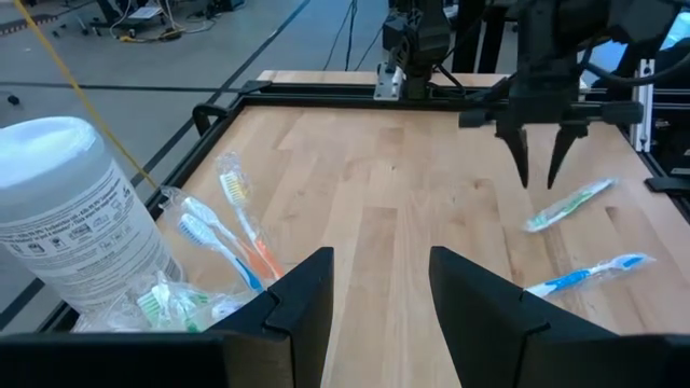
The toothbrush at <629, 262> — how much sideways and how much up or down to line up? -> Right by 312 mm, down by 150 mm
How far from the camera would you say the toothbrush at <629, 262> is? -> 397 mm
